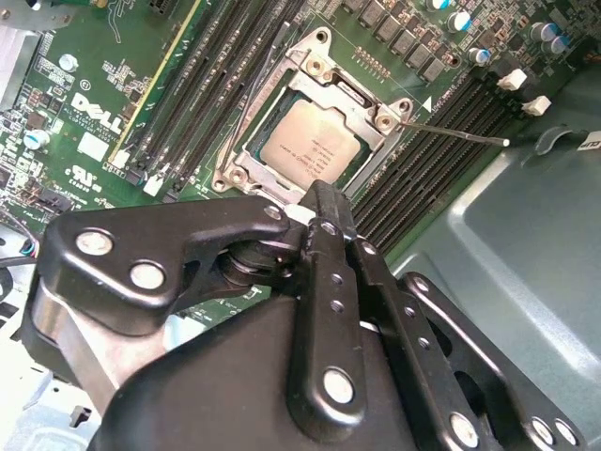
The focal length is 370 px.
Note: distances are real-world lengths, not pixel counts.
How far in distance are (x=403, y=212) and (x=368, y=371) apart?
0.535 ft

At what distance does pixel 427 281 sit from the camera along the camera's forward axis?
0.122 m

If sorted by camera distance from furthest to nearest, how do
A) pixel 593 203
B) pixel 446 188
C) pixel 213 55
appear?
pixel 446 188 > pixel 213 55 > pixel 593 203

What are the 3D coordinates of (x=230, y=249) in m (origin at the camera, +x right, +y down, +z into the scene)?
(-0.020, 0.007, 0.108)

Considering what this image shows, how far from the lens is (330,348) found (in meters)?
0.069

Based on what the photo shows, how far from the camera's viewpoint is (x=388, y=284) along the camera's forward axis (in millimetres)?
107

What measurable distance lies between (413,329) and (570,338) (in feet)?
0.294

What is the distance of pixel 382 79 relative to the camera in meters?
0.194

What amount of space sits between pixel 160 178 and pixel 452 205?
17.2 cm

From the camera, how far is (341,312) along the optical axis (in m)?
0.081

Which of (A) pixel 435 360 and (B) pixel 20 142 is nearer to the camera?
(A) pixel 435 360

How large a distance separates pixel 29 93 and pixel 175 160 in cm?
7.8

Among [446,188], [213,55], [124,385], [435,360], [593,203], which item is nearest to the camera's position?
[124,385]

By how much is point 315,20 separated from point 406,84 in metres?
0.057

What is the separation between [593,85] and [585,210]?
0.074 meters

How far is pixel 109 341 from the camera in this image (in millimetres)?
65

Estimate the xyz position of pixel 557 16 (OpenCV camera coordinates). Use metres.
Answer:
(0.130, -0.104, 0.185)

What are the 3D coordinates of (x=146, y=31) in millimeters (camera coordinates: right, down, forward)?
(-74, -93, 178)

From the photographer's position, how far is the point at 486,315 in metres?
0.168

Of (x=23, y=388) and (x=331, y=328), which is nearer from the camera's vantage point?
(x=331, y=328)

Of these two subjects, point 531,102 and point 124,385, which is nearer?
point 124,385

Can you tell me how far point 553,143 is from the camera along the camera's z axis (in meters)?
0.188

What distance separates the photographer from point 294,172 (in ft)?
0.678
